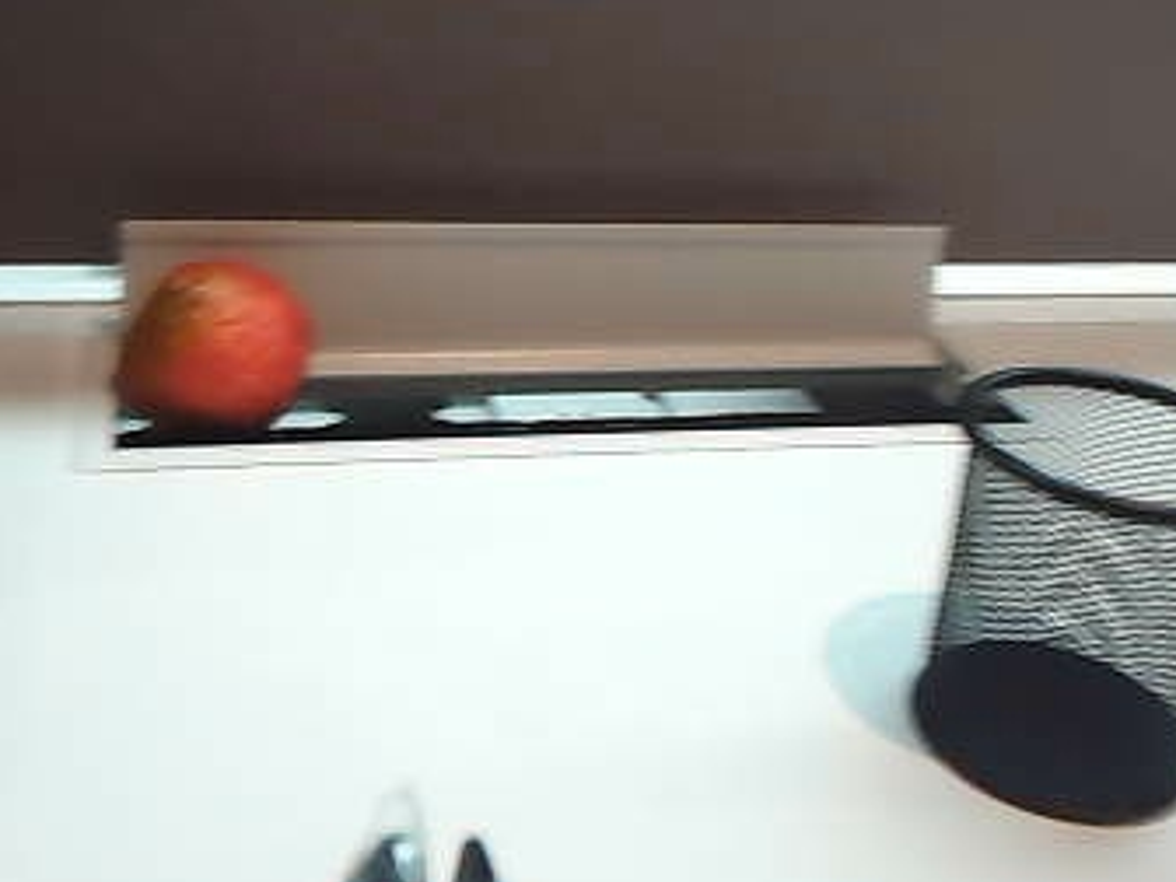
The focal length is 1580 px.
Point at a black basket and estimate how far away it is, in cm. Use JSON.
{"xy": [1076, 579], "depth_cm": 41.9}
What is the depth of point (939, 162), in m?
0.760
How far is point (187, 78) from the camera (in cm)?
65.8
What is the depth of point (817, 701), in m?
0.478
